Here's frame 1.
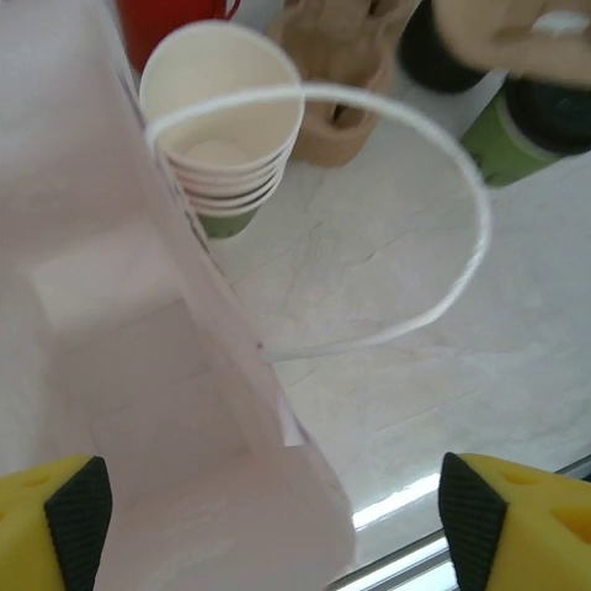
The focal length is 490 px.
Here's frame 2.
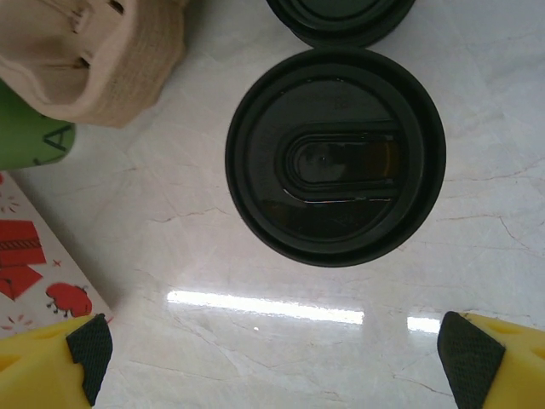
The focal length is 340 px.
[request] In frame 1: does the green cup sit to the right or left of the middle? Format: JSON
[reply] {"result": "right"}
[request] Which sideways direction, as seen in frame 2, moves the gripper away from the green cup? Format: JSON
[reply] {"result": "right"}
